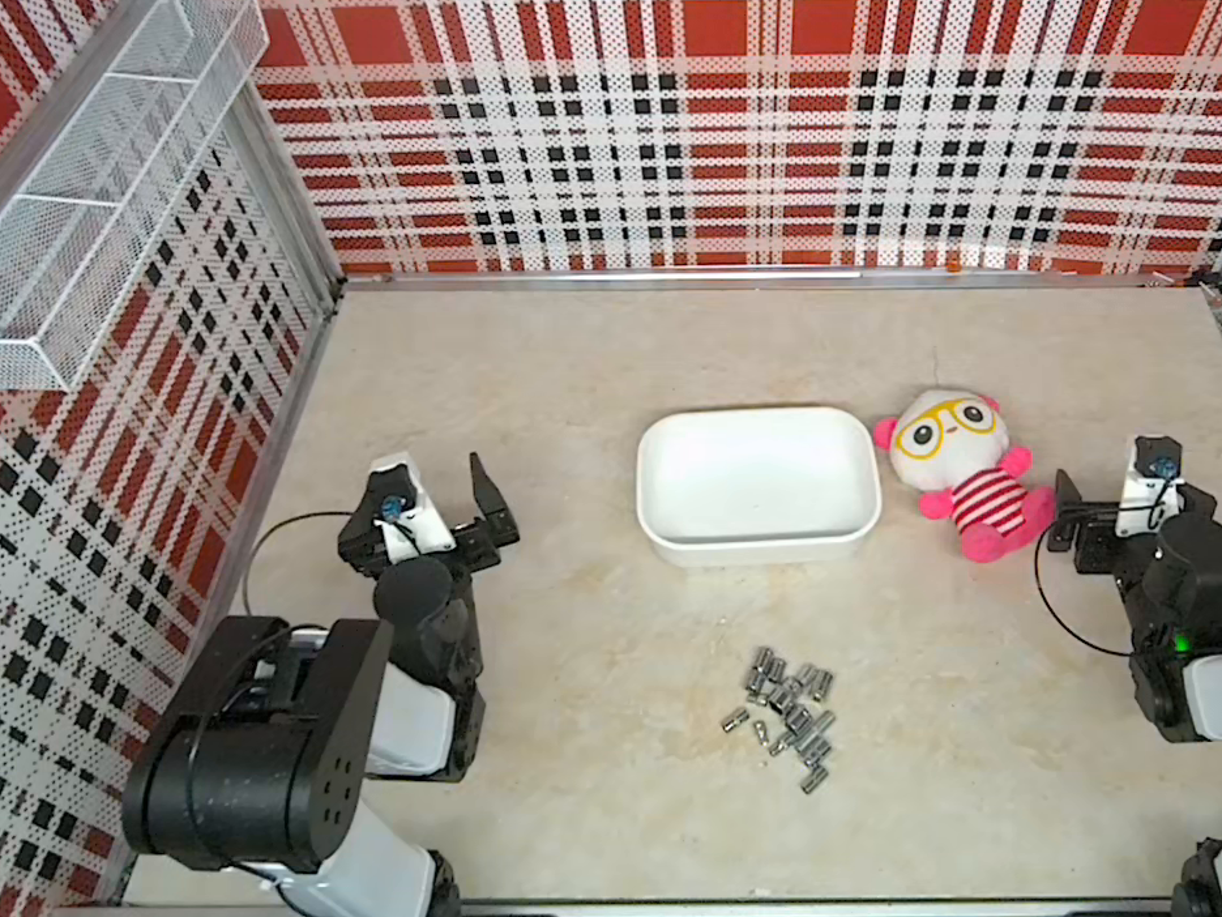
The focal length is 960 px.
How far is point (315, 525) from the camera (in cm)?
102.5
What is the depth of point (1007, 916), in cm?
78.3
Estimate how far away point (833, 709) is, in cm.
88.3
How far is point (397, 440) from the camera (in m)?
1.081
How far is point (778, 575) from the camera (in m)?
0.970
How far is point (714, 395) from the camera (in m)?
1.118
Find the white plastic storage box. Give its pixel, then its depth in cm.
(709, 481), 106.5 cm
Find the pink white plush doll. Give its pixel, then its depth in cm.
(952, 446), 98.3 cm
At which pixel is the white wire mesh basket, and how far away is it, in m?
(21, 307), 0.694 m
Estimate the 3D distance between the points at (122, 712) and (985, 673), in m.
0.795
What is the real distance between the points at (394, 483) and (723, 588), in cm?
35.9
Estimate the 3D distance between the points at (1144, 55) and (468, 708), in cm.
93.8
